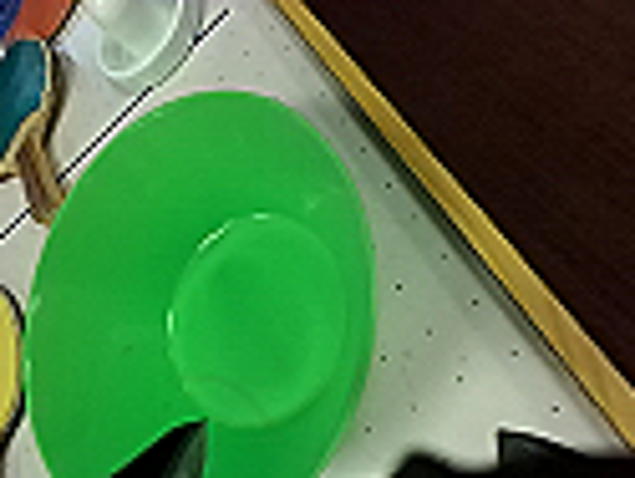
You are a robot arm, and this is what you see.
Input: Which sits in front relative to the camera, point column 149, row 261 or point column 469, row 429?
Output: Looks like point column 469, row 429.
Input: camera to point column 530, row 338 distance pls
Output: It's about 199mm away.
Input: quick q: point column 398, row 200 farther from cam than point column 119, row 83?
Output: no
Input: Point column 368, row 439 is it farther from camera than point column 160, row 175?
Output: no
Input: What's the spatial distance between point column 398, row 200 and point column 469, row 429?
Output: They're about 112mm apart.
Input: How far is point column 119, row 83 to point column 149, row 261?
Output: approx 182mm
